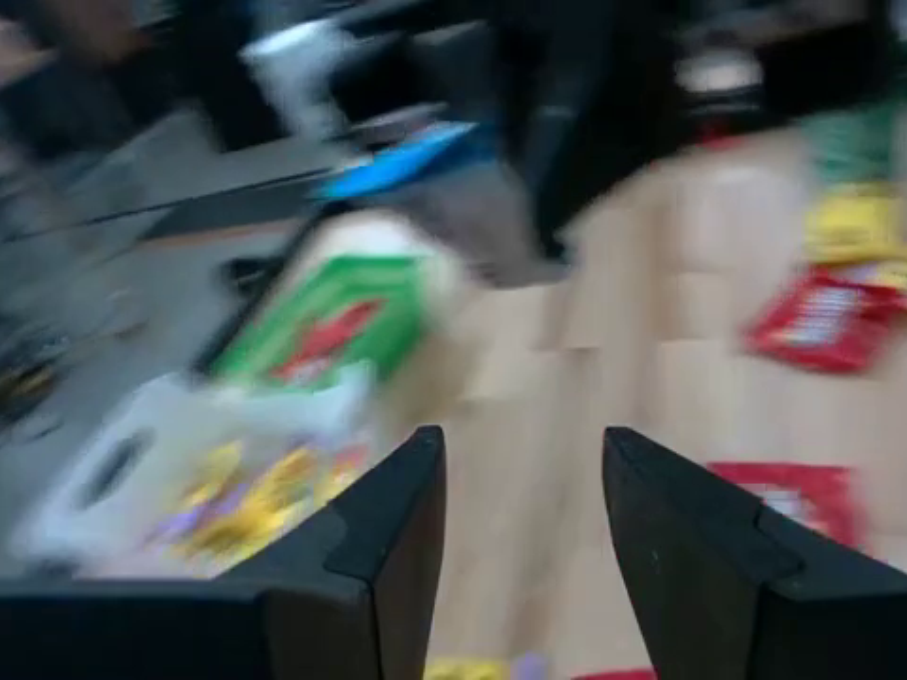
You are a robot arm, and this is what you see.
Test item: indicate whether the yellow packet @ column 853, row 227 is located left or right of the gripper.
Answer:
Right.
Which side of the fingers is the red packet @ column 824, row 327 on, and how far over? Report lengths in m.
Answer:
0.201 meters to the right.
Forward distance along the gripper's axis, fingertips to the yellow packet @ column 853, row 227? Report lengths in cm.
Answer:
Roughly 32.0 centimeters.
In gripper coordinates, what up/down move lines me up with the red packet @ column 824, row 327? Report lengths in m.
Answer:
0.058 meters down.
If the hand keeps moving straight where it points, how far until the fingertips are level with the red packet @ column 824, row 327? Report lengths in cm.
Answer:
Roughly 25.0 centimeters.
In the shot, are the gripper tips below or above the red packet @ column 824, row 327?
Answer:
Below.
